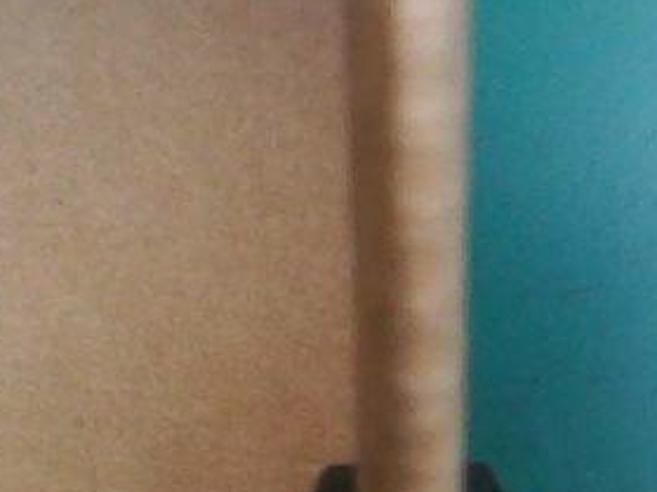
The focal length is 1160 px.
How far does the point at [483, 326] lie from the point of view of this shot (inches)?
Answer:
11 in.
How far into the scene is the point at [493, 213], counting from the camera (inches)?
Answer:
11 in.
Estimate depth: the point at [554, 321]. Use inches.
Answer:
11 in.
Is the point at [634, 413] at less than 6 in from the camera?
Answer:
No.
If I'm looking through this camera, how far away is the point at [578, 92] (inches)?
Answer:
11 in.
What's the z-distance of the point at [488, 427] from the camera (inches)?
Answer:
11 in.
What's the range from the camera to the point at [533, 165] (inches)?
Answer:
11 in.
